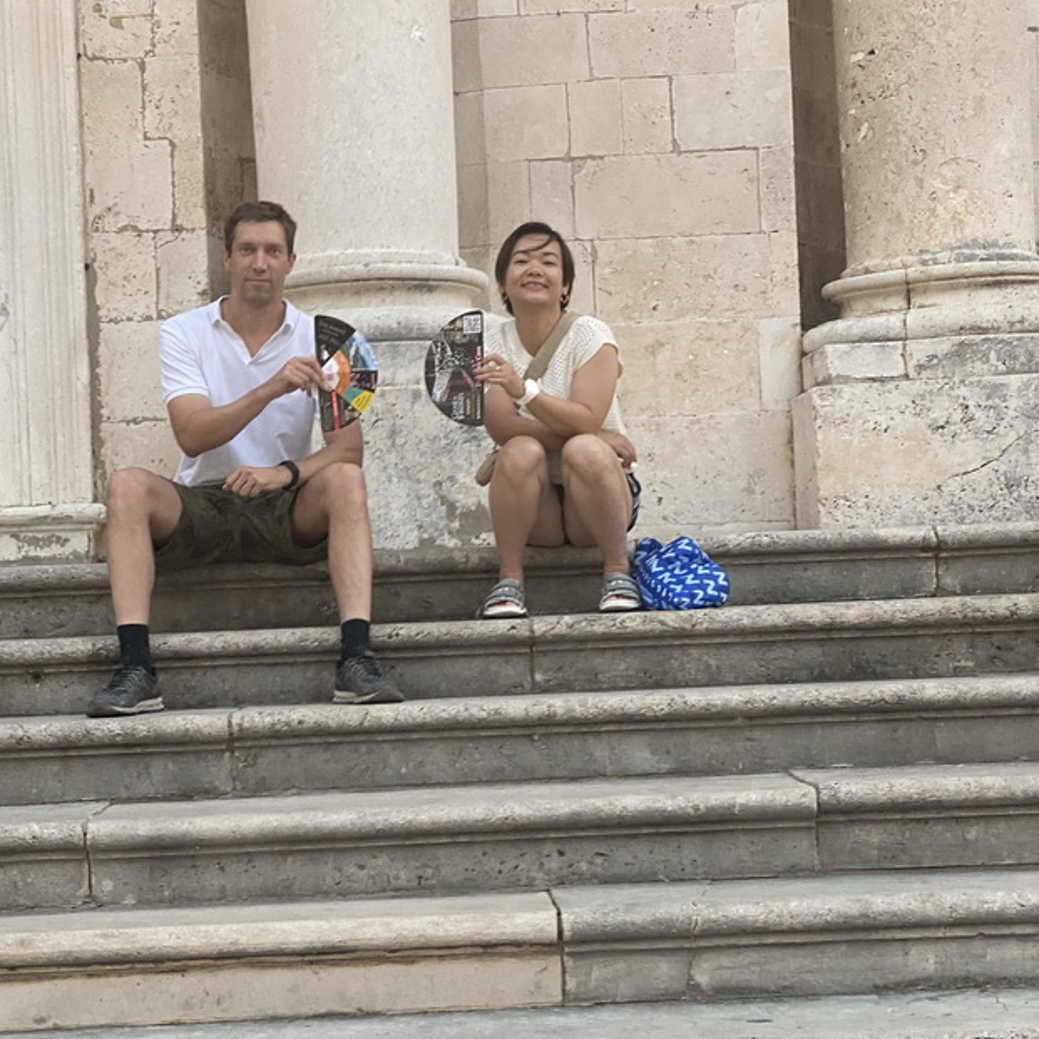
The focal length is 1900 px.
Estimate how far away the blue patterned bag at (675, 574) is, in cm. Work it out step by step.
Edge pixels: (633, 577), (729, 577)
Actual span ≈ 24.2 cm
Apparent span = 729 - 633 = 96 px
Depth = focal length × actual span / apparent span = 1900 × 24.2 / 96 = 479.0 cm
